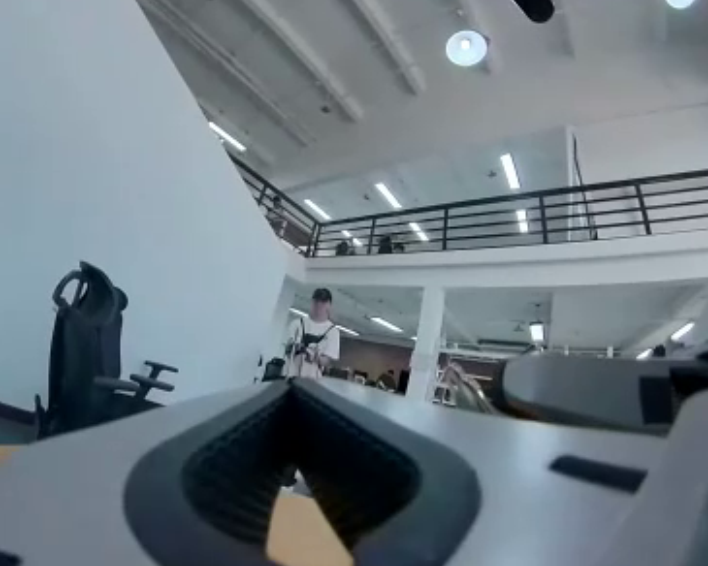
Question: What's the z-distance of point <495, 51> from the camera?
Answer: 13.3 ft

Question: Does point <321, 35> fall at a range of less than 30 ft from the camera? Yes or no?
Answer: yes

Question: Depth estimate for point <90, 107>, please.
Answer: 4.2 ft

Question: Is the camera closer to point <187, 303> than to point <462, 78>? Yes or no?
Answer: yes

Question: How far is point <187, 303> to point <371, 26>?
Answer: 17.1 ft

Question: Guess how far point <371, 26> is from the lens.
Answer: 12.9 ft

